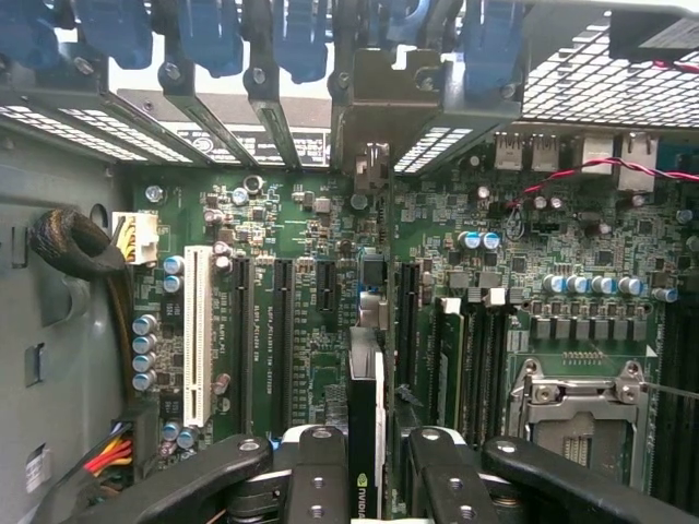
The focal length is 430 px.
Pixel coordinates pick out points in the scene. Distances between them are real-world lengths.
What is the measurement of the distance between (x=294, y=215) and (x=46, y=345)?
0.116 metres

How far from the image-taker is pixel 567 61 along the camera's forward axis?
121mm

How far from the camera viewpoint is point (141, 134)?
0.147 meters

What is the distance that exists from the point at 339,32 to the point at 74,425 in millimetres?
183

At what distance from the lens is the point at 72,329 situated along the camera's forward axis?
0.175 meters

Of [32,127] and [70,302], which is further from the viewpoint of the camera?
[70,302]

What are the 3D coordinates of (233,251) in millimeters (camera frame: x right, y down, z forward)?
(-57, -8, 212)

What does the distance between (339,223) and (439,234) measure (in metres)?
0.051

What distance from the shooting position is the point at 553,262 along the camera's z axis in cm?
22.1

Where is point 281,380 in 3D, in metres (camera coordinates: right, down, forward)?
(-0.034, 0.057, 0.217)

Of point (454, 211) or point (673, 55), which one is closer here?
point (673, 55)

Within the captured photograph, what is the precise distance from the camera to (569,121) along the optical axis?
0.590 ft

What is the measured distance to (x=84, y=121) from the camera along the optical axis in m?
0.128

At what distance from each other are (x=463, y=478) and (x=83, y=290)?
16.6cm

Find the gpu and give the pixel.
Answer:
(367,436)

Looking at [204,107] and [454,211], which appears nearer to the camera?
[204,107]

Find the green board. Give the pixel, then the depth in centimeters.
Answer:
(296,219), 21.4 centimeters

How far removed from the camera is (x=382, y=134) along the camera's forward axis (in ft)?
0.427

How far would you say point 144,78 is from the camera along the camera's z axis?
0.336 ft
